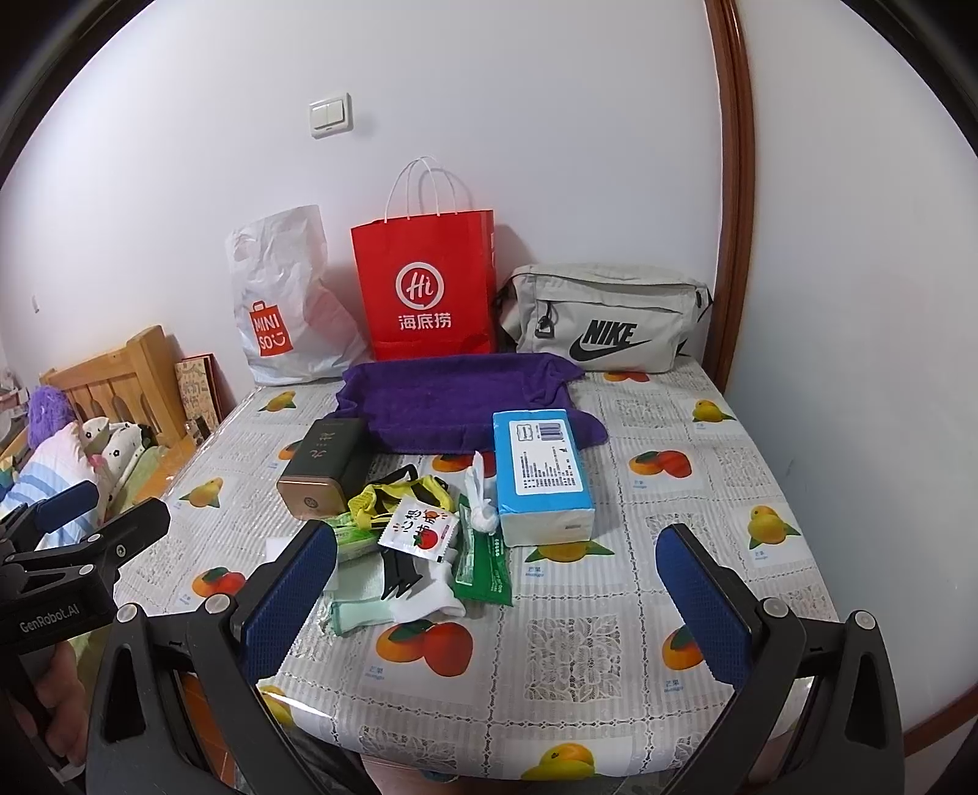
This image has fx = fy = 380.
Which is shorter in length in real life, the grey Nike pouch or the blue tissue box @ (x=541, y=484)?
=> The blue tissue box.
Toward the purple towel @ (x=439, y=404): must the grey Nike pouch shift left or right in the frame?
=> Left.
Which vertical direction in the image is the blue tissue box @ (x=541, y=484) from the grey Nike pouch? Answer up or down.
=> Down.
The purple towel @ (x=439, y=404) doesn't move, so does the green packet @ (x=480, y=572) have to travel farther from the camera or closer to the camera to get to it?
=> Farther.
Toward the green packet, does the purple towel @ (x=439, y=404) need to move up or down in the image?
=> Down.
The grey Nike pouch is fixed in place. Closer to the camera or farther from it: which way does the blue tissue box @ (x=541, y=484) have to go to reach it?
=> Farther.
